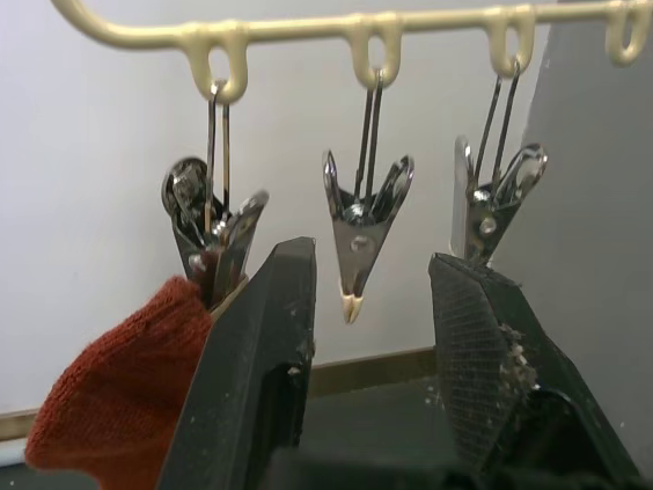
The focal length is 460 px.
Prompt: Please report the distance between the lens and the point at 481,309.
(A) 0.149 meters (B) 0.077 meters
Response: B

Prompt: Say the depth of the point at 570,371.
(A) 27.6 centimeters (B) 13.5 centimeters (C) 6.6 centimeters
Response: C

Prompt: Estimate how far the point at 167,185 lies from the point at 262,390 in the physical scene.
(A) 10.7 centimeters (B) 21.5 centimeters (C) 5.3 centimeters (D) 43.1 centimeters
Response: A

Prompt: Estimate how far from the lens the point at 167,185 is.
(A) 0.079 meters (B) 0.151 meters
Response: B

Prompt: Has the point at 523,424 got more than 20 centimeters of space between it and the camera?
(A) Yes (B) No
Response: B

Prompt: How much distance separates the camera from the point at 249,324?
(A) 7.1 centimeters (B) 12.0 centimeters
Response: A

